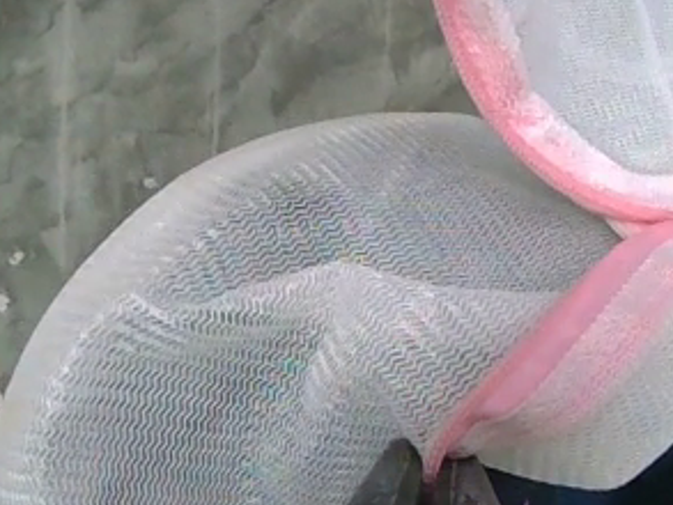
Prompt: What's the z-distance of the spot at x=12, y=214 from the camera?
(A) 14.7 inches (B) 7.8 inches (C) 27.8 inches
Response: B

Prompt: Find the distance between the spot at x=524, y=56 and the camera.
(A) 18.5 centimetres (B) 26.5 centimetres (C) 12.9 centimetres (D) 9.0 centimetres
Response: A

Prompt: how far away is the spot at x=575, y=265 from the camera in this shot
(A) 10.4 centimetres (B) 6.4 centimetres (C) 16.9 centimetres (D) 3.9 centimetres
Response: C

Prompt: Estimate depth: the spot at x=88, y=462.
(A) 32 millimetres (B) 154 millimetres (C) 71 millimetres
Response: B

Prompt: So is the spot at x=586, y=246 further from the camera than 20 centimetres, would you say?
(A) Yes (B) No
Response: B

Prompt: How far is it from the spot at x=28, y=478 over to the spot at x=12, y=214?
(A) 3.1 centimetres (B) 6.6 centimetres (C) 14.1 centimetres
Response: B

